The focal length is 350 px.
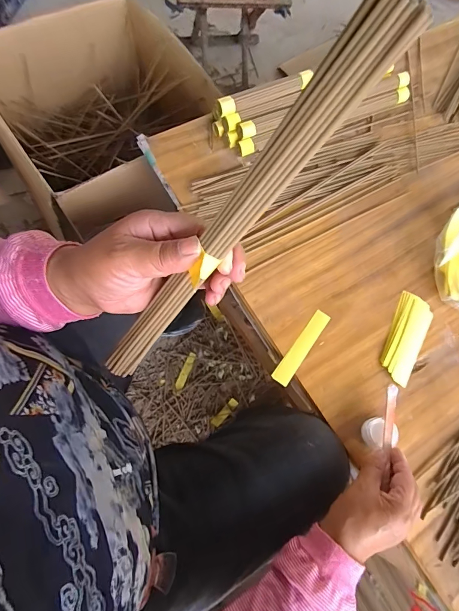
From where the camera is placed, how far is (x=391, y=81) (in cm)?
59.0

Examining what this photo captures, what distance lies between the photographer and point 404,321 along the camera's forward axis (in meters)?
0.464

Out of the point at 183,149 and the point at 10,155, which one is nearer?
the point at 183,149

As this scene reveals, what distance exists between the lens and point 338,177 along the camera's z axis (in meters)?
0.544

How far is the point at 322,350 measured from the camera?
0.447 metres

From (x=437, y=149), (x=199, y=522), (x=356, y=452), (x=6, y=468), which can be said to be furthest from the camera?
(x=437, y=149)

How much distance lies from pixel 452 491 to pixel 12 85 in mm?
1061

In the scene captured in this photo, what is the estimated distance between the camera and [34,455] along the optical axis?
0.760 feet

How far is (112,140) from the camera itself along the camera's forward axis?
71.2 centimetres

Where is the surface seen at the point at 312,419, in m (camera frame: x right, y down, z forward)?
(0.101, 0.138, 0.413)

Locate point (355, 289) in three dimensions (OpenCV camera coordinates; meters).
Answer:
(0.176, -0.020, 0.482)

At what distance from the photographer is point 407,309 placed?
1.544 feet

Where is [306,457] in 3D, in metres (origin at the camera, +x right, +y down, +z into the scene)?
(0.083, 0.162, 0.364)

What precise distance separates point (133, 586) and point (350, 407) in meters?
0.289

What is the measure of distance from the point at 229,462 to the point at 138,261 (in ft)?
0.876

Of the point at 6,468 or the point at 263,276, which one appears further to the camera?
the point at 263,276

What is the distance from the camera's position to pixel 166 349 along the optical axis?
871 millimetres

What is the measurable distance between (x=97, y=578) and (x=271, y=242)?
411 millimetres

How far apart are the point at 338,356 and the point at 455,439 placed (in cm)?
16.8

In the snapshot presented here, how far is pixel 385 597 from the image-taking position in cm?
64.1

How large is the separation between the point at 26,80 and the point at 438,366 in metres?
0.973

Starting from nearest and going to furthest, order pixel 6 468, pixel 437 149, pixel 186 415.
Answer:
1. pixel 6 468
2. pixel 437 149
3. pixel 186 415

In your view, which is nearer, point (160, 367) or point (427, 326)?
point (427, 326)
